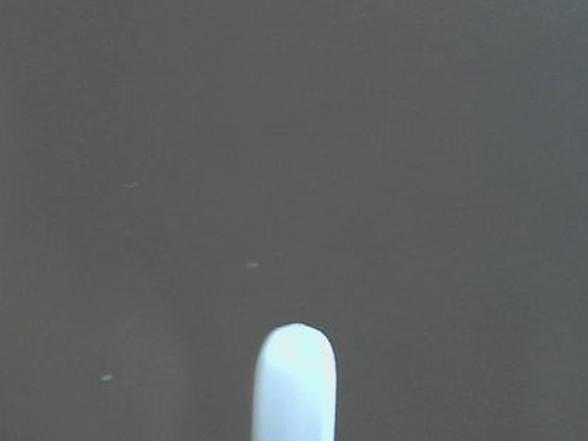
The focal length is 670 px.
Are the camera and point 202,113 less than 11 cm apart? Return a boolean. False
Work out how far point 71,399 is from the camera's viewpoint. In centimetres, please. Around 26 cm.
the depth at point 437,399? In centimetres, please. Maybe 24 cm.
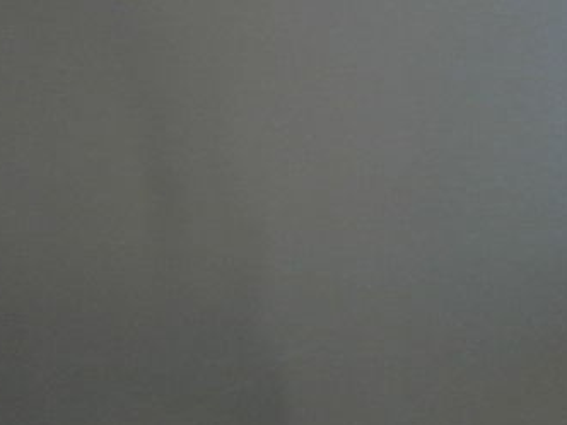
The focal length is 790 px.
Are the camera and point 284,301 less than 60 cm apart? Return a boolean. True
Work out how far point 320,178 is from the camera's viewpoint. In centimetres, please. Around 24 cm.
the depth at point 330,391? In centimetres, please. Maybe 23 cm.
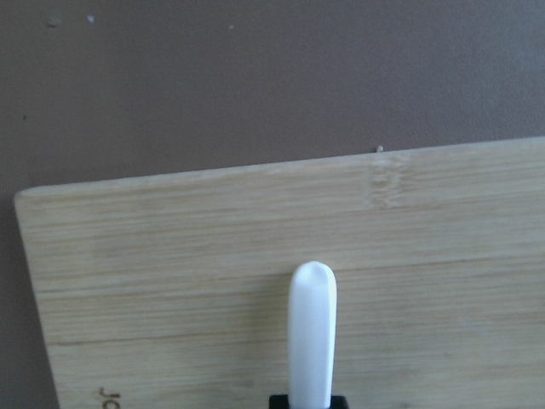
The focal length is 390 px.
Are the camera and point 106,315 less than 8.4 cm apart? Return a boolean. False
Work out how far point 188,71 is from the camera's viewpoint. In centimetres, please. Around 16 cm.
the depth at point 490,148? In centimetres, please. Maybe 14 cm.
